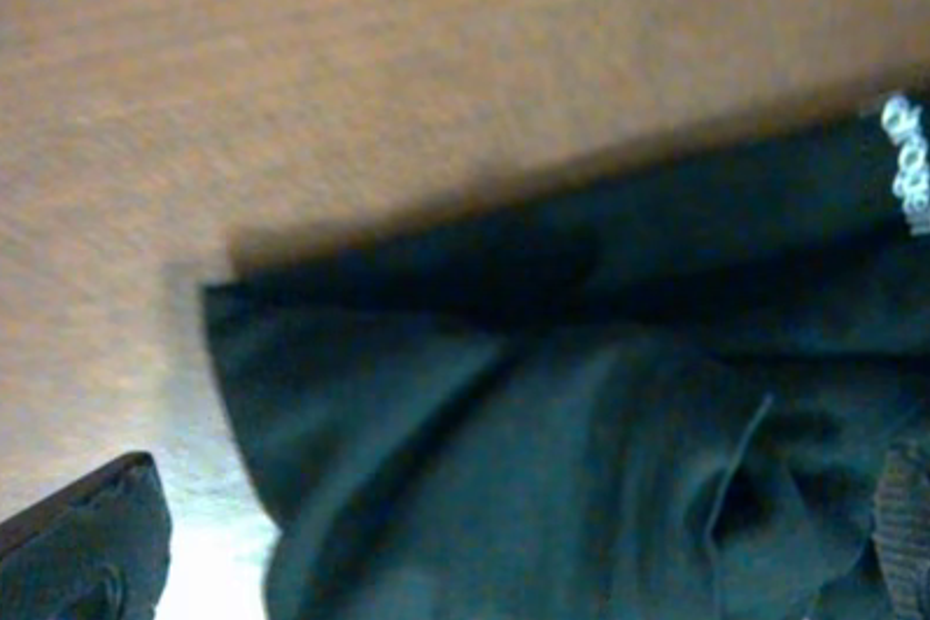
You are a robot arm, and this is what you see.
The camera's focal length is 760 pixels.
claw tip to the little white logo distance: 20.8 centimeters
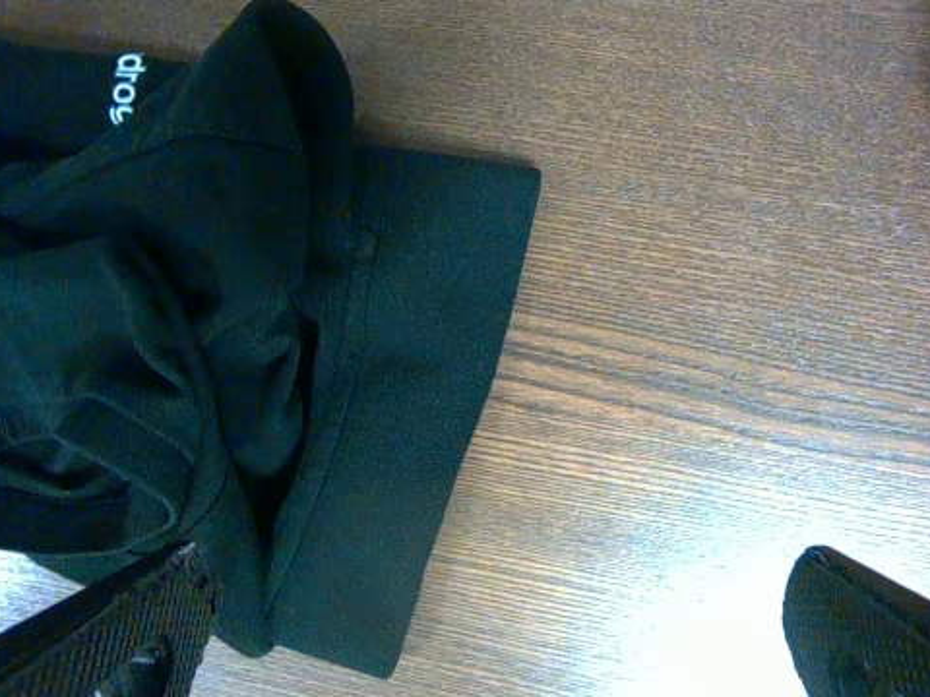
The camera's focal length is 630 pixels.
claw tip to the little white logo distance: 25.2 centimeters
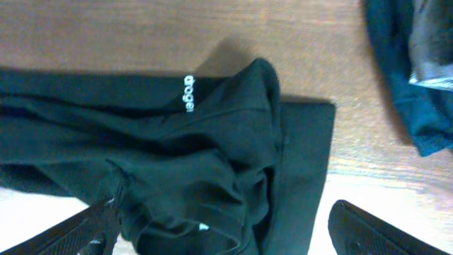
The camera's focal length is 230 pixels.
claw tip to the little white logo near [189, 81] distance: 19.9 centimeters
